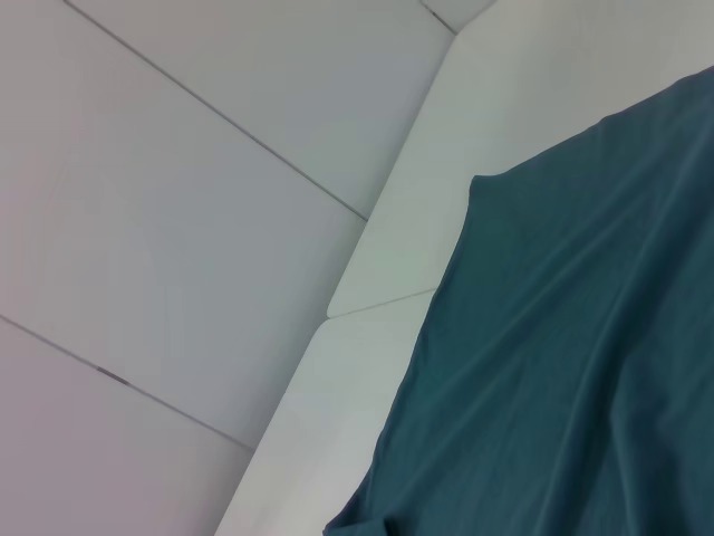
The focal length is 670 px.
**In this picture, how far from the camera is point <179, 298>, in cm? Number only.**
95.1

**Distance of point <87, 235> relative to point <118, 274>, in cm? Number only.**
6.5

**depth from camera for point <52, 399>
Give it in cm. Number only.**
88.0

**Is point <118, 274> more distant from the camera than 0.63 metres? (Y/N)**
Y.

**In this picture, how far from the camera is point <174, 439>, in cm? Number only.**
93.3

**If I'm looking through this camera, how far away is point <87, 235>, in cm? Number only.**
91.1

